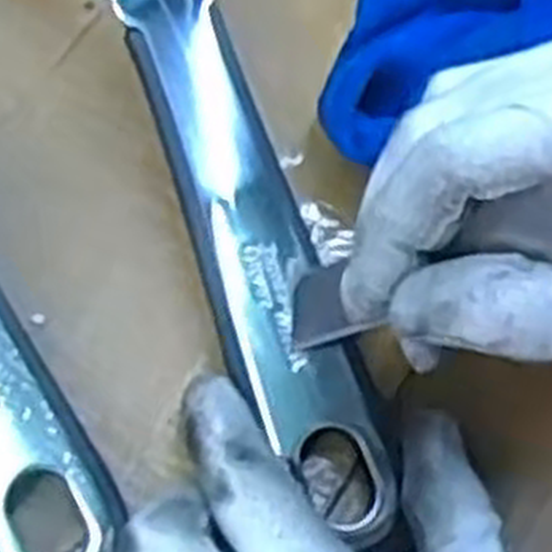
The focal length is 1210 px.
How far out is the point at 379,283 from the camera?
27.4 centimetres

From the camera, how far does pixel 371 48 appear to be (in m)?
0.334

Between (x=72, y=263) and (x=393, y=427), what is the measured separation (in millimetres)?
99

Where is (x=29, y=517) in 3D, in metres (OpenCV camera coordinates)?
(-0.063, 0.061, 0.312)

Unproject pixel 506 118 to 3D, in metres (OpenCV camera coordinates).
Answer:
(0.049, -0.034, 0.259)

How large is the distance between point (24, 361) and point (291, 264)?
0.073 m

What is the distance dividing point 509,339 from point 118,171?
0.138m

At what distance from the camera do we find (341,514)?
0.318 meters

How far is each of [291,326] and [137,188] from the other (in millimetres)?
69

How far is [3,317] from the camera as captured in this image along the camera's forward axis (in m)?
0.308

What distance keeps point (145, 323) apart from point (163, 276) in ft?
0.050

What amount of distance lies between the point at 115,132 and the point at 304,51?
0.064 meters

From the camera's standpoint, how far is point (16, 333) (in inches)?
12.16

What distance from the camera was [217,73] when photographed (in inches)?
12.93

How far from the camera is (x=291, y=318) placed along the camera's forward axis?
1.030 feet

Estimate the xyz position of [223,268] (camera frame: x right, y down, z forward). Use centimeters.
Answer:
(-1.4, -0.2, 31.5)

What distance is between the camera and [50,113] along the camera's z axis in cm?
35.0

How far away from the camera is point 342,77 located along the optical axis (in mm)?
335
